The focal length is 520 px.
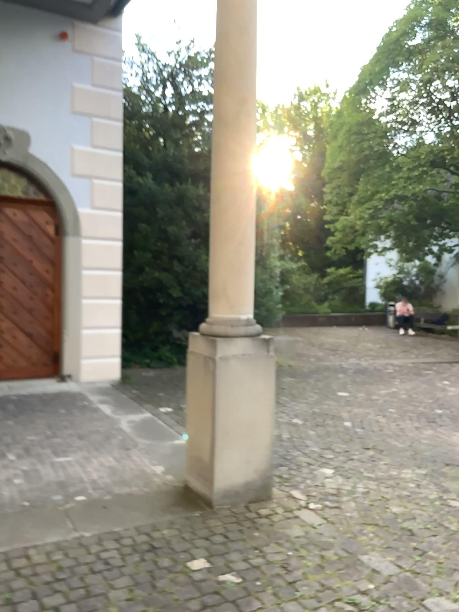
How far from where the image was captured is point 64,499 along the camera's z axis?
2926mm

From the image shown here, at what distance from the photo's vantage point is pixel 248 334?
3047mm

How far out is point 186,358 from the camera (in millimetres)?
3150

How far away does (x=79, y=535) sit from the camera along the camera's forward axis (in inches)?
100

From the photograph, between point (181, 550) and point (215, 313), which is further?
point (215, 313)

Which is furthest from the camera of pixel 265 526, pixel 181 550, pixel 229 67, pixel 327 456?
pixel 327 456

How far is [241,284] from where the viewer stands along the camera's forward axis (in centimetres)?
307

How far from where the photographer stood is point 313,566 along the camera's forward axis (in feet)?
7.86

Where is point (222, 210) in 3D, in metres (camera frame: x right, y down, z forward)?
(-0.04, -0.52, 3.03)

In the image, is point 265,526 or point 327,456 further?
point 327,456

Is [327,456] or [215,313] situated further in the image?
[327,456]

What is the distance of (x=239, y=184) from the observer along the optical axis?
9.91 ft

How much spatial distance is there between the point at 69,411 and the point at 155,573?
2.69 m

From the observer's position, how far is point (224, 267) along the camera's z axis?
9.98 ft

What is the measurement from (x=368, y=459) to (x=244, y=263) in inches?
80.1

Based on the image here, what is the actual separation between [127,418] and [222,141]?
2.67 meters

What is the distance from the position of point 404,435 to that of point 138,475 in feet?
8.65

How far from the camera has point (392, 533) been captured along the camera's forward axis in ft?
9.19

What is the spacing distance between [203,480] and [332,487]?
918 millimetres

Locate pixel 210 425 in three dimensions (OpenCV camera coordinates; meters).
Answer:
(-0.10, 0.73, 2.98)

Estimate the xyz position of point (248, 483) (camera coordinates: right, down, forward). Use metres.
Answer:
(0.12, 1.11, 3.11)

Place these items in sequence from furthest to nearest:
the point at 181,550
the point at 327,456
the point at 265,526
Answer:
the point at 327,456 > the point at 265,526 > the point at 181,550

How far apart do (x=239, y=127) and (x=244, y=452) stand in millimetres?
1915
